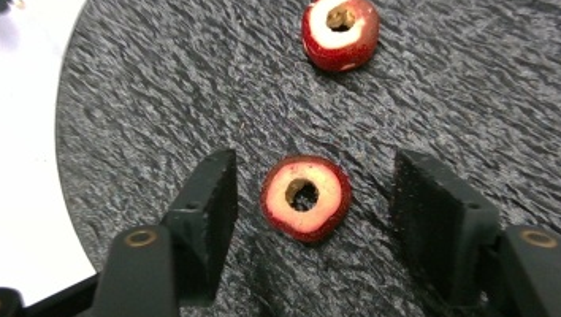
**Question:** Give the pixel coordinates of a cored red fruit.
**Answer:** (306, 198)

**Question:** Can you measure the point at (81, 252) to the point at (148, 121), in centimeters?
**Answer:** 7.0 centimeters

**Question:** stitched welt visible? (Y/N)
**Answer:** N

**Question:** Find a plate. Give the pixel, then the depth in centimeters.
**Answer:** (148, 80), 14.8 centimeters

